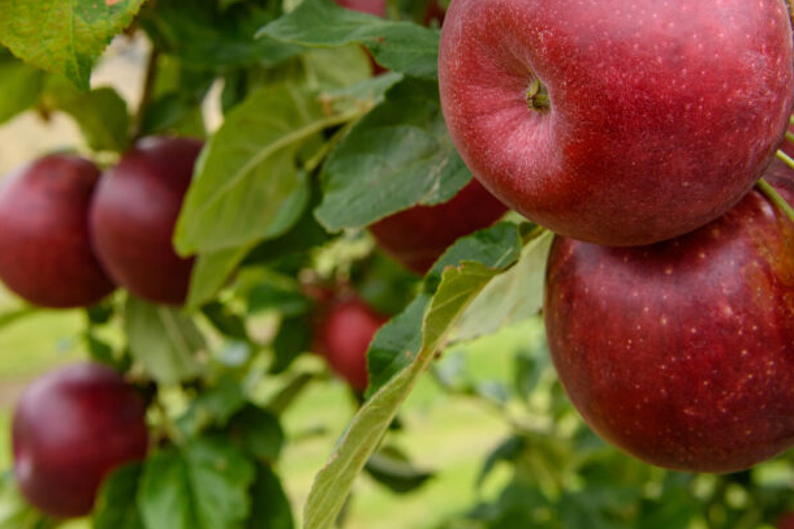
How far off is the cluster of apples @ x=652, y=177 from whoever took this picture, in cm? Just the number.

26.1

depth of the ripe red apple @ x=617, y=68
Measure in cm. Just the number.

25.6

